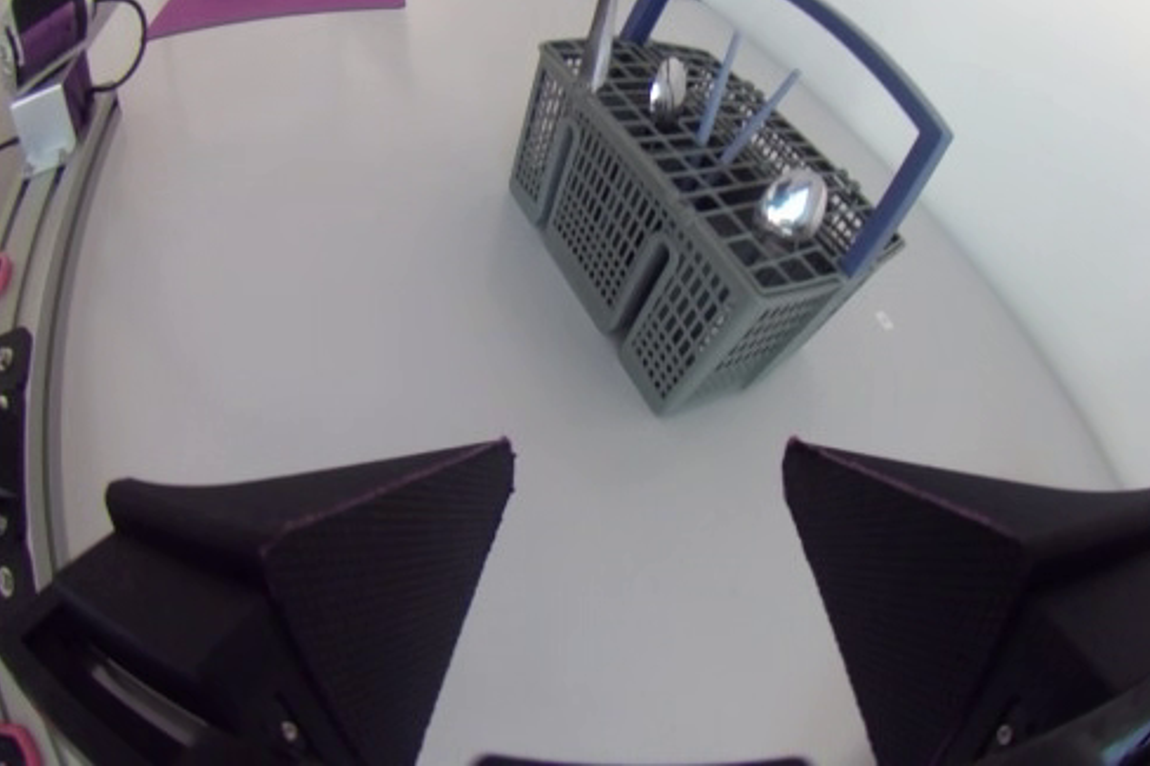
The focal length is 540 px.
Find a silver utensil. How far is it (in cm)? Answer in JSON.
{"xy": [795, 201], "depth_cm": 23.1}
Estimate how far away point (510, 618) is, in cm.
21.0
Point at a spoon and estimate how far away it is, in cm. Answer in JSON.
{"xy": [668, 83], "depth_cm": 26.3}
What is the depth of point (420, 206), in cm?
34.0
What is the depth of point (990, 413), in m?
0.433
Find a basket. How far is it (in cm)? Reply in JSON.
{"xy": [710, 298], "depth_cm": 24.5}
